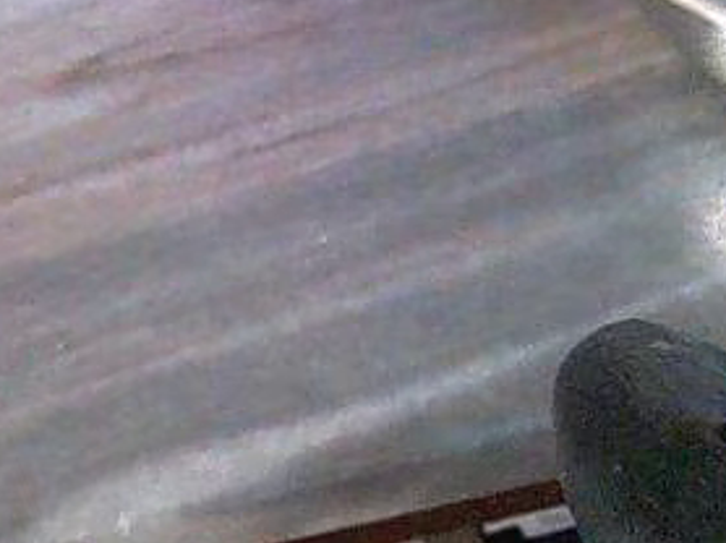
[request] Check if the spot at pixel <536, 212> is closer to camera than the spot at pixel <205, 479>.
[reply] no
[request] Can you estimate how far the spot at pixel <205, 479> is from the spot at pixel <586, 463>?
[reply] around 70 millimetres
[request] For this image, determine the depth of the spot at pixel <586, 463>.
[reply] around 97 millimetres
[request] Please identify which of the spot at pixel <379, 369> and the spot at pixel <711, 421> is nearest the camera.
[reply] the spot at pixel <711, 421>
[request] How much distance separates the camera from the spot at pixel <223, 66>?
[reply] around 221 millimetres
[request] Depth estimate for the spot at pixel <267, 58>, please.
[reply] around 222 millimetres
